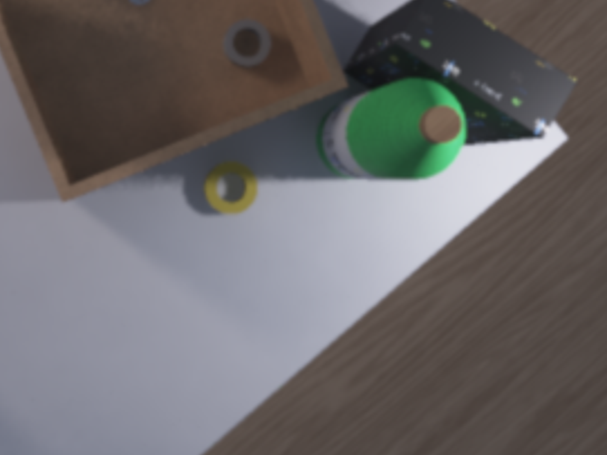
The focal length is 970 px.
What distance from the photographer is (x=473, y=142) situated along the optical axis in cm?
104.1

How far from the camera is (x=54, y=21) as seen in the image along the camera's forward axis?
3.319 ft

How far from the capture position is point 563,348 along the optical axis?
2.097 meters

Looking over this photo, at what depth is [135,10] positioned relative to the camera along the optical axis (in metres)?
1.026

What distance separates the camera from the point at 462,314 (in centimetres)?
205.7

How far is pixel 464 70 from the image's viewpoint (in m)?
0.863

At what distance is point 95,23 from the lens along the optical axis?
3.343 feet

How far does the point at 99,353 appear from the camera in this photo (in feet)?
3.416

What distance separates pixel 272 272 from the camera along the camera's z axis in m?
1.069
